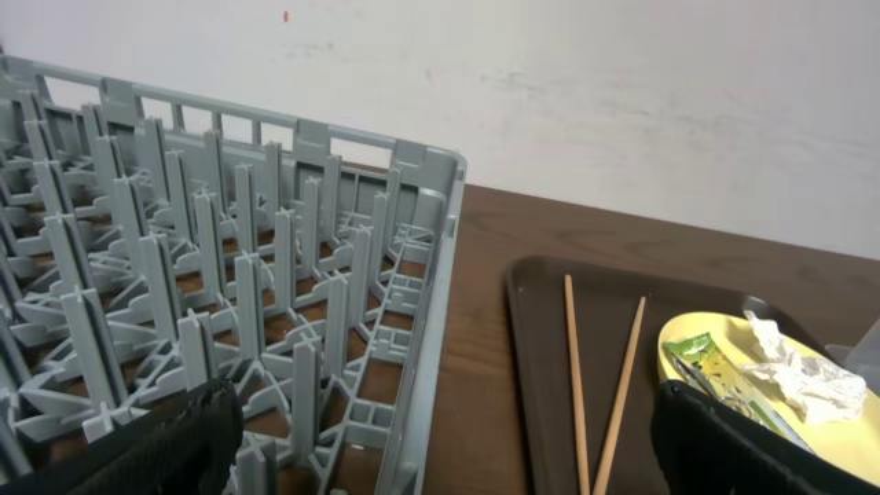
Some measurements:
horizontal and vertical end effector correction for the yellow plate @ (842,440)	right 30 centimetres / down 20 centimetres
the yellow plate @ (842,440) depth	33 centimetres
